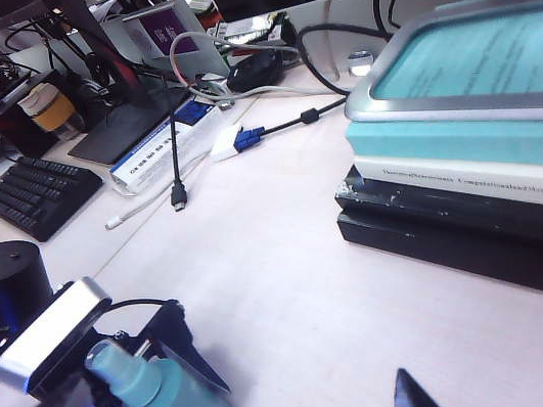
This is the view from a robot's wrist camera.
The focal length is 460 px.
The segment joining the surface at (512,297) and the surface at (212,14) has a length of 73.2 cm.
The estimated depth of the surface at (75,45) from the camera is 107.5 cm.
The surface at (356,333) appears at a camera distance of 34.8 cm.
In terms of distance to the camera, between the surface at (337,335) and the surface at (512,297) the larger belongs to the surface at (337,335).
